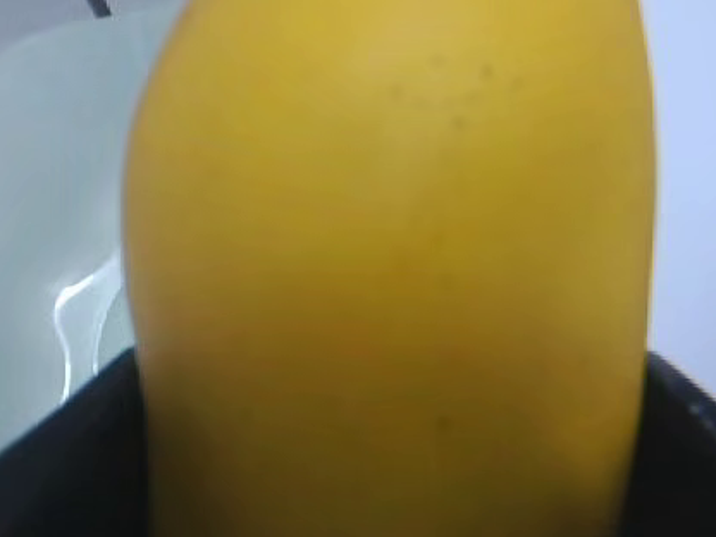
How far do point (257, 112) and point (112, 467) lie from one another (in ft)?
0.142

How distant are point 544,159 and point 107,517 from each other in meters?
0.062

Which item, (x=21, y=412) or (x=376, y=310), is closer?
(x=376, y=310)

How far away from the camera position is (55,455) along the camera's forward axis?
0.297ft

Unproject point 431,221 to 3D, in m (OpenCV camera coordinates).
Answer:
(0.007, -0.005, 0.086)

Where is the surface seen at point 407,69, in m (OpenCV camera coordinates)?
(0.005, -0.020, 0.084)

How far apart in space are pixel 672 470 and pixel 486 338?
2.8cm

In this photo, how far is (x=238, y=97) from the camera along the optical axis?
0.090 m

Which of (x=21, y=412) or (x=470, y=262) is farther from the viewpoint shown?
(x=21, y=412)

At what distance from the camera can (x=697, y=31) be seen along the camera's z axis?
31.1cm

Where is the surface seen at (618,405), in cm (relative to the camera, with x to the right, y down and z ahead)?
(3.1, 1.6, 10.3)

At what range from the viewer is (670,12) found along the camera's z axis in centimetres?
31.2

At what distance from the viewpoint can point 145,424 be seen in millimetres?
106

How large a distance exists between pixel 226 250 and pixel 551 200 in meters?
0.035

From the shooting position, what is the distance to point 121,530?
10.2cm

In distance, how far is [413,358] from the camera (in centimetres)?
8.9

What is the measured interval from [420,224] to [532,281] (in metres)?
0.014

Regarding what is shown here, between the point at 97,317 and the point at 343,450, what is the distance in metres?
0.203

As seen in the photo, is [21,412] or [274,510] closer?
[274,510]

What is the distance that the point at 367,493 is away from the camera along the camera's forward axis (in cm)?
9.5

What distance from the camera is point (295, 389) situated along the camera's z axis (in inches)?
3.63
